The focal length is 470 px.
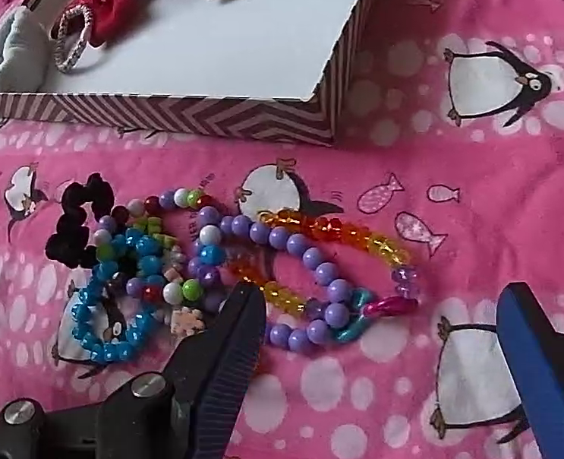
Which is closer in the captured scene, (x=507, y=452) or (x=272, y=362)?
(x=507, y=452)

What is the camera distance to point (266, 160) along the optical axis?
0.743ft

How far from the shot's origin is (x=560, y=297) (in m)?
0.155

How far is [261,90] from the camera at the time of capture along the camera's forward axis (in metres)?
0.245

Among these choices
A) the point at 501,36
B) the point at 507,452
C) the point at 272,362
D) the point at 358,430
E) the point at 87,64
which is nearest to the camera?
the point at 507,452

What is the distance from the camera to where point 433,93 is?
20.8 centimetres

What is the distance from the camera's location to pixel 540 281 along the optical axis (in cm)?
16.0

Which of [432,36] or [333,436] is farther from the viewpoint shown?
[432,36]

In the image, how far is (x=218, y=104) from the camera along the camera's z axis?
204 millimetres

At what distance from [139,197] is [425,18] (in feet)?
0.602

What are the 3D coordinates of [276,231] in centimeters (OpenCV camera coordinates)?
(-0.2, 0.1, 19.6)

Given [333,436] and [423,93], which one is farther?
[423,93]

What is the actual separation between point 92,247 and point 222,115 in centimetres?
9.1

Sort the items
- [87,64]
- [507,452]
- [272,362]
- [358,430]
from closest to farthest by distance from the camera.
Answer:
[507,452]
[358,430]
[272,362]
[87,64]

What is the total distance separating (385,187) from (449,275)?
0.049 metres

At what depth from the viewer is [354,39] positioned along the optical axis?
0.212 m

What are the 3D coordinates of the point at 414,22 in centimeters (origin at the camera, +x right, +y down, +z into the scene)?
(6.9, -11.2, 22.8)

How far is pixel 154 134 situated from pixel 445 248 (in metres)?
0.172

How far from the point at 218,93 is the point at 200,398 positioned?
8.07 inches

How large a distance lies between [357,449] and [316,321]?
5.3 centimetres

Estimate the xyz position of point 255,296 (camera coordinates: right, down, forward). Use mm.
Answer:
(-7, 17, 117)

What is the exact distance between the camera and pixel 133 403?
7.8 cm

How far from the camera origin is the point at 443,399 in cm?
15.8
